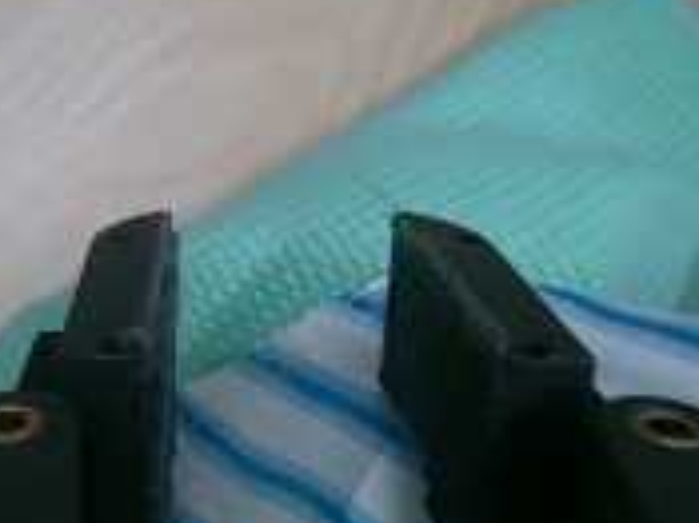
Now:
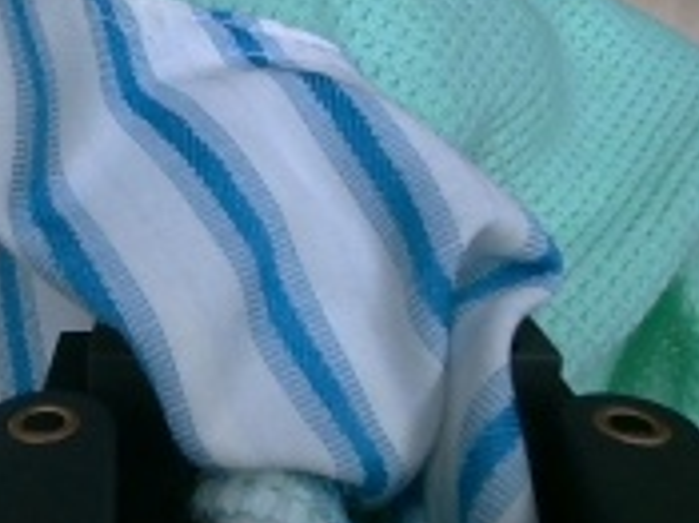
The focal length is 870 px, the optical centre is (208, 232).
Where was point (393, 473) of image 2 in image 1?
out of view
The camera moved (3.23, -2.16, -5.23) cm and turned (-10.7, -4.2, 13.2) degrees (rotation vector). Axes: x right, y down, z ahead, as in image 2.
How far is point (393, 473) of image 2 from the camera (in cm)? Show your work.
Match in image 1: out of view, so can't triangulate
Depth ≈ 7.6 cm
